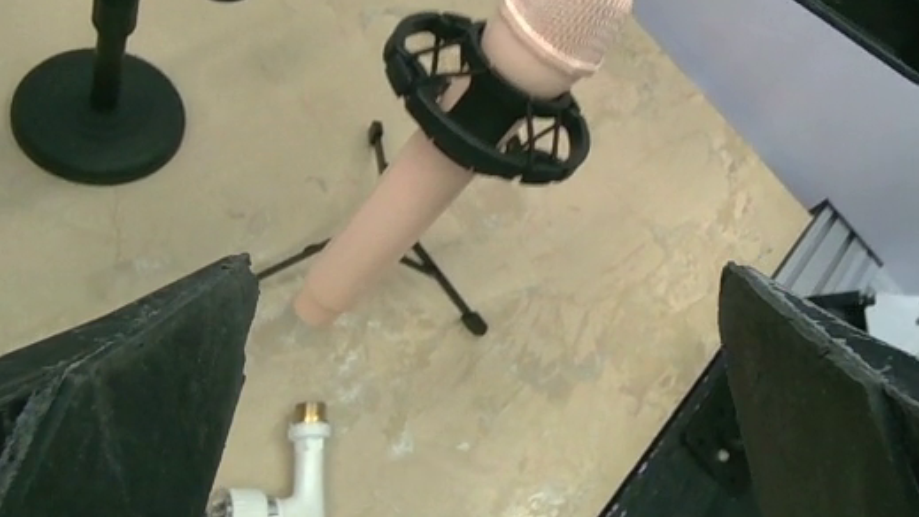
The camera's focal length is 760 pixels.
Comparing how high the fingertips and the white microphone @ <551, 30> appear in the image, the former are lower.
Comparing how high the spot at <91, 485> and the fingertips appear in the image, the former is lower.
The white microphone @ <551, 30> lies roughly 15 centimeters from the fingertips.
